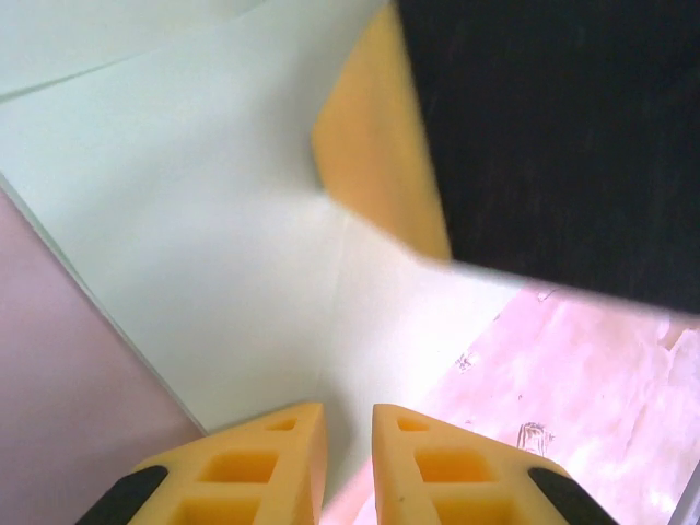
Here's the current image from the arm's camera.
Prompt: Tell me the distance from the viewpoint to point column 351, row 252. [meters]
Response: 0.097

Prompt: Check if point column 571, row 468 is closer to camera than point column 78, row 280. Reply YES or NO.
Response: NO

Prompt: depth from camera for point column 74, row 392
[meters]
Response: 0.070

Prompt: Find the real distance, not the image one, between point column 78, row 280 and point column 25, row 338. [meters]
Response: 0.011

